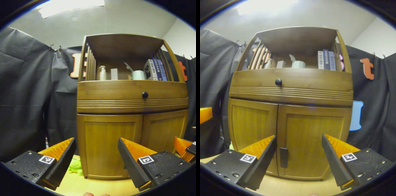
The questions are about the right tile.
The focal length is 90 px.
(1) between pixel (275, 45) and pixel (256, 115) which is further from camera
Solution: pixel (275, 45)
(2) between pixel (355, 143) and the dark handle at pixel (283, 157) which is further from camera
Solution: pixel (355, 143)
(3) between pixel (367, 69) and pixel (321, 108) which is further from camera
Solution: pixel (367, 69)
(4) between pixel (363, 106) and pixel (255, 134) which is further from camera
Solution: pixel (363, 106)
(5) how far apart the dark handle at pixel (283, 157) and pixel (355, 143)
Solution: 0.894 metres
